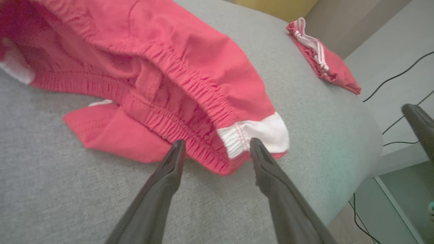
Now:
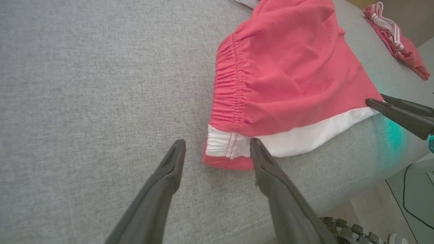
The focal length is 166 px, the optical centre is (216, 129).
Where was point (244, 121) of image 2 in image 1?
moved
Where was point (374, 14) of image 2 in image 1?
[297, 31]
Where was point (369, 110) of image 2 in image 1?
hidden
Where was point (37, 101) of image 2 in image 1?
out of view
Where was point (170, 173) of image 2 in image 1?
on the gripper
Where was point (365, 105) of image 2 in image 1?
hidden
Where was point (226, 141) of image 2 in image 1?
moved
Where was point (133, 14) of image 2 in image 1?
out of view
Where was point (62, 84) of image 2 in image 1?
out of view
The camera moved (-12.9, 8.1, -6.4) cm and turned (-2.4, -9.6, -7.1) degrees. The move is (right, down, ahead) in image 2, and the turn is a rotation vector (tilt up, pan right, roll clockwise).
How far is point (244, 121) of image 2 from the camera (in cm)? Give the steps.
Match in image 1: it moved, so can't triangulate
Depth by eye ≈ 10.2 cm
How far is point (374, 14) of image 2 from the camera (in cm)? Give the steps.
Match in image 1: (297, 31)
Lens distortion: too large to triangulate
Depth by eye ≈ 39.8 cm
